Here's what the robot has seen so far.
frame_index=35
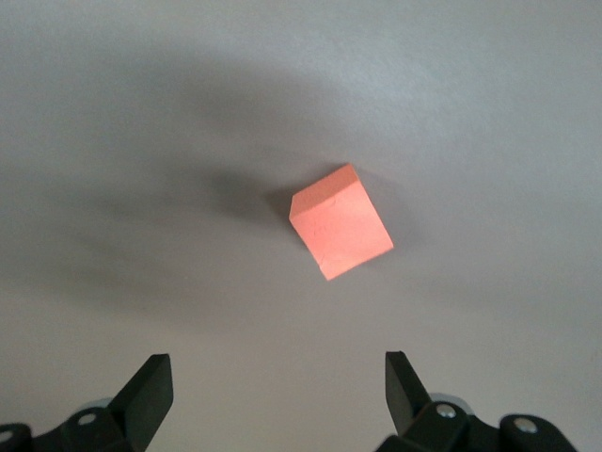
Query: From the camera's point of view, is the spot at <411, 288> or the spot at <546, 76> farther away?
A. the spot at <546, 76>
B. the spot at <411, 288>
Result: B. the spot at <411, 288>
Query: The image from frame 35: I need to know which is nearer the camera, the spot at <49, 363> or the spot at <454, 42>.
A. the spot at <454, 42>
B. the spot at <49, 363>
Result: A. the spot at <454, 42>
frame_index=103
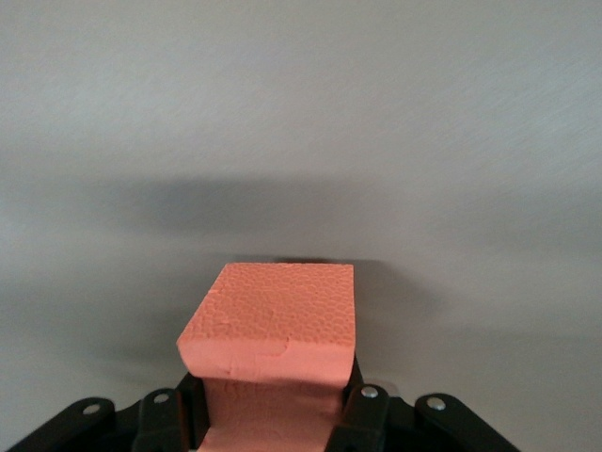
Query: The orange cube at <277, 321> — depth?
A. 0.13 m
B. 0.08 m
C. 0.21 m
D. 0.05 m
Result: A. 0.13 m
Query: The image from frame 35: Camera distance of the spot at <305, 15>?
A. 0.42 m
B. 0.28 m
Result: B. 0.28 m
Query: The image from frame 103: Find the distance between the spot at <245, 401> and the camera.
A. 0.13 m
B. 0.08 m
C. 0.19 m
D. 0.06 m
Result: A. 0.13 m
